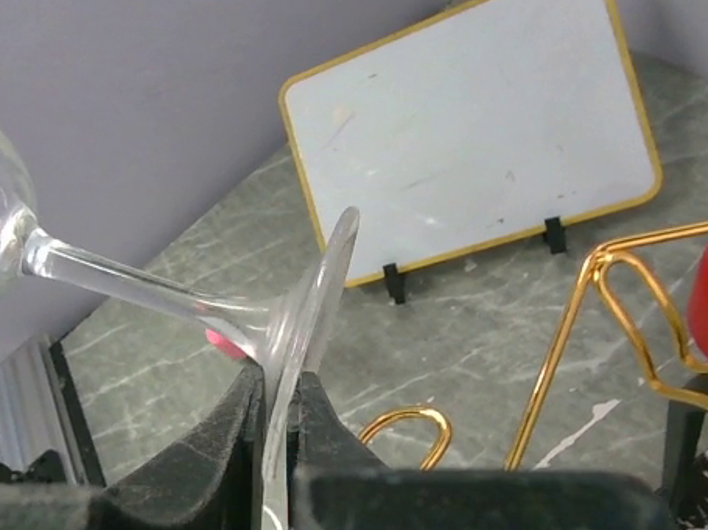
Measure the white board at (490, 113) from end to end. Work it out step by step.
Real size ≈ 29.8 cm
Opposite edges: (299, 169), (633, 73)
Size in the image = √((633 − 299)² + (169 − 73)²) = 348 px
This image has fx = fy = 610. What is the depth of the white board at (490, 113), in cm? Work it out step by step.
Distance from the camera = focal length × real size / size in the image = 610 × 29.8 / 348 = 52.2 cm
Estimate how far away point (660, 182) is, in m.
0.496
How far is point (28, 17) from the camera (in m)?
0.599
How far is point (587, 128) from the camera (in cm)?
51.0
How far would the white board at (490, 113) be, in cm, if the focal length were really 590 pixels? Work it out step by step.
Distance from the camera = focal length × real size / size in the image = 590 × 29.8 / 348 = 50.5 cm
